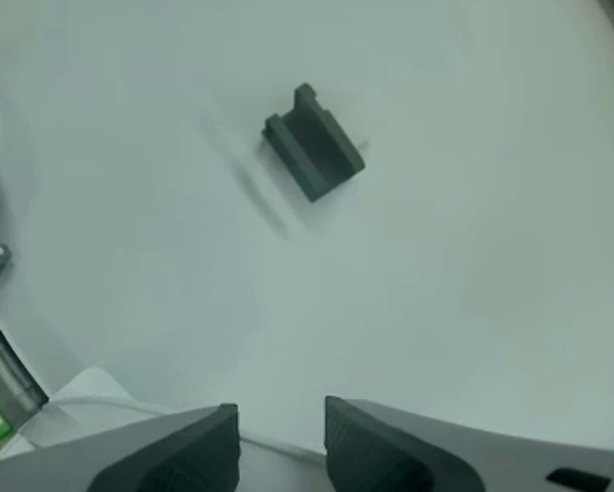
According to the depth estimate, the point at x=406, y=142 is 51.1 centimetres from the camera.
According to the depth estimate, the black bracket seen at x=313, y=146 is 45.8 centimetres from the camera.
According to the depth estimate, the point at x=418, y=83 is 50.1 centimetres from the camera.
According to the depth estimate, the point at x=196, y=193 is 48.5 centimetres from the camera.
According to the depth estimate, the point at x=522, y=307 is 57.6 centimetres from the camera.
